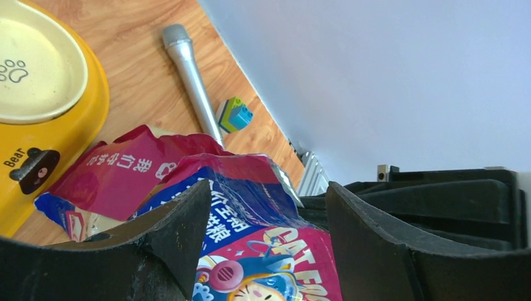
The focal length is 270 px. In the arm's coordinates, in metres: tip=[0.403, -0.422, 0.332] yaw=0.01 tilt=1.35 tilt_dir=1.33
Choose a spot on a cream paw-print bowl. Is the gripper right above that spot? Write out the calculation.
Cream paw-print bowl: at (43, 63)
Going straight down, the gripper lands at: (83, 218)
Offset right in the picture ≈ -0.087 m
Offset up in the picture ≈ 0.165 m
Picture right, in the arm's axes = (cos(yaw), sin(yaw)) = (cos(0.01), sin(0.01)) = (1.000, 0.010)
Picture up, in the arm's axes = (-sin(yaw), cos(yaw)) = (-0.010, 1.000)
Move = offset right × picture right + offset up × picture up = -0.087 × (1.000, 0.010) + 0.165 × (-0.010, 1.000) = (-0.089, 0.164) m
Target = tip + move = (0.403, -0.422) + (-0.089, 0.164) = (0.314, -0.258) m
Distance to move = √((-0.089)² + 0.164²) = 0.187 m
Lined up (within 0.02 m)? 0.187 ≥ 0.02, so no
